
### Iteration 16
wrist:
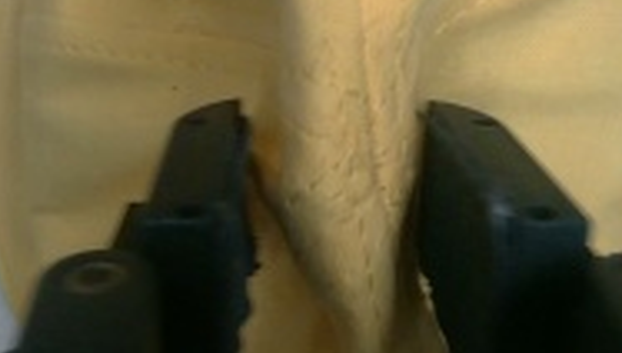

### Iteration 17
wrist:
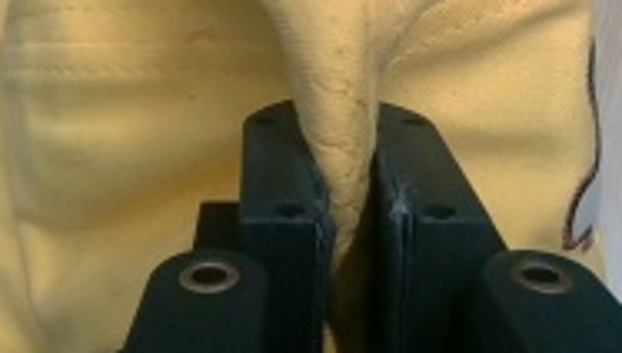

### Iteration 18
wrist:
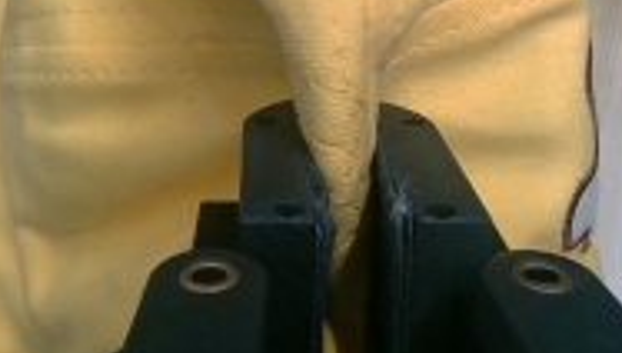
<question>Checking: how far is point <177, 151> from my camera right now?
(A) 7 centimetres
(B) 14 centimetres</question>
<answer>(B)</answer>
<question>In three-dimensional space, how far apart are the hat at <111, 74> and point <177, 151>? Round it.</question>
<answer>2 centimetres</answer>
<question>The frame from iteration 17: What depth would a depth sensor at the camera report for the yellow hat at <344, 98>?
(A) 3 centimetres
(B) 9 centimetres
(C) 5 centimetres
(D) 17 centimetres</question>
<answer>(B)</answer>
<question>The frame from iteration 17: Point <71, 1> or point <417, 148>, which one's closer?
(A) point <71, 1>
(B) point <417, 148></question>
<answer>(B)</answer>
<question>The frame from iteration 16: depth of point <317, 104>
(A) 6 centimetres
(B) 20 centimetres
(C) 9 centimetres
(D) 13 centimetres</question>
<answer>(C)</answer>
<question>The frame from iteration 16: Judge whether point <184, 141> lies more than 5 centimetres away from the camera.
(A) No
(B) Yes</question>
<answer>(B)</answer>
